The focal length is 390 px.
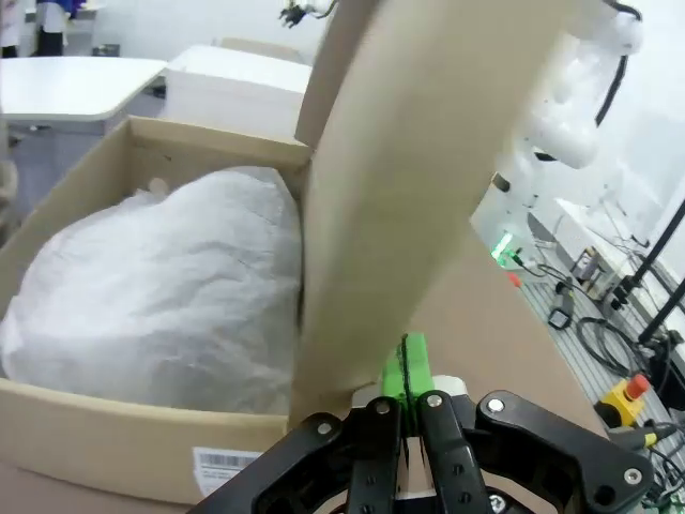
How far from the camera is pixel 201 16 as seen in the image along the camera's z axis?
6.048 ft

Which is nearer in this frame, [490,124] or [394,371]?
[490,124]

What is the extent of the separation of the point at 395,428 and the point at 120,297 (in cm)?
15.8

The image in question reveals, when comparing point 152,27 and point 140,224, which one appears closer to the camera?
point 140,224

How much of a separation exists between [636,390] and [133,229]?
0.777 meters

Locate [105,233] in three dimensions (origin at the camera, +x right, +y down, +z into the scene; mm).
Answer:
(-149, -18, 211)

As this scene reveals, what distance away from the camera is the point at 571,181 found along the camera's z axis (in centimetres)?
126.4

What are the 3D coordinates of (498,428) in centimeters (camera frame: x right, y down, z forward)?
(4.3, 4.6, 9.5)

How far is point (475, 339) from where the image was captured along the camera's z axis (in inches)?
17.13

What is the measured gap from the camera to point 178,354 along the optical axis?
0.187 m

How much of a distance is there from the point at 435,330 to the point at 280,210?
0.218 m

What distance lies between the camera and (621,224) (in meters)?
0.993

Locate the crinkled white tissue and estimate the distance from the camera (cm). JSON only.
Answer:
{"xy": [162, 300], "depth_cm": 19.8}

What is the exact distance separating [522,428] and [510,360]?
37.3 cm

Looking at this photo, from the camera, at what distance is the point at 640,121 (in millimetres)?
946

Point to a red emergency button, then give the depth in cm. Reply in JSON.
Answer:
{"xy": [635, 388], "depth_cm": 53.9}

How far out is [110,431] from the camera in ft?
0.447

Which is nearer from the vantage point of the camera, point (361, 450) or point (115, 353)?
point (361, 450)

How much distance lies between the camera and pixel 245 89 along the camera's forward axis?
498mm
